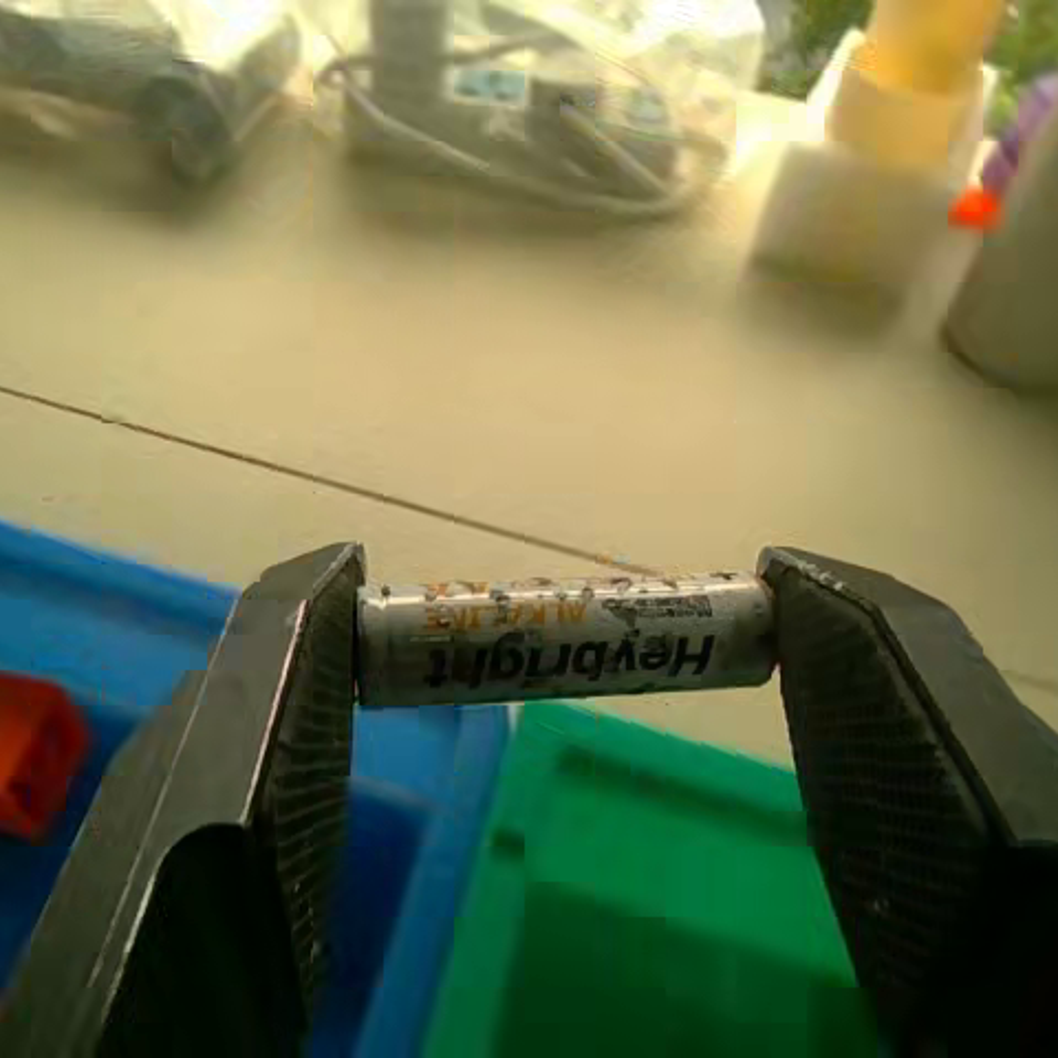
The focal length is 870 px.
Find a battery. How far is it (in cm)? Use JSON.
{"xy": [565, 638], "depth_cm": 9.6}
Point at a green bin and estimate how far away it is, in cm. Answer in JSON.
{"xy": [633, 926], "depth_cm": 18.6}
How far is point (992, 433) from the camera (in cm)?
33.0
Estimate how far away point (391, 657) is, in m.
0.094
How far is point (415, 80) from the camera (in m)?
0.395
